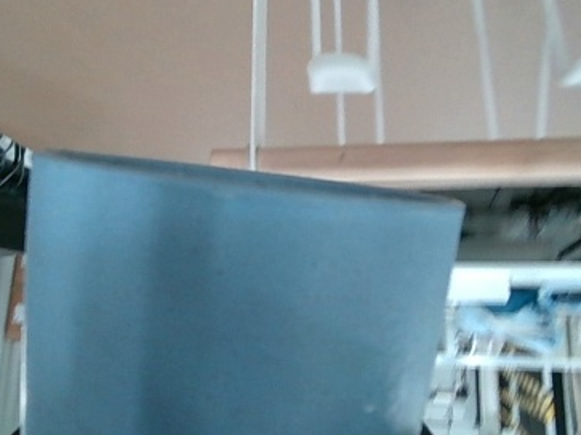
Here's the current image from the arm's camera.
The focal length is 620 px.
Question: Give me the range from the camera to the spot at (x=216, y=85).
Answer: 583 millimeters

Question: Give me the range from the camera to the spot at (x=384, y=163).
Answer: 226 millimeters

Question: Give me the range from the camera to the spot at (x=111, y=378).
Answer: 83 millimeters

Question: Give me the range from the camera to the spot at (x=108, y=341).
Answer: 82 millimeters

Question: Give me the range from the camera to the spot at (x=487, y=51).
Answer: 507 millimeters

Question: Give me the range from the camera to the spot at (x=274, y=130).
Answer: 697 millimeters

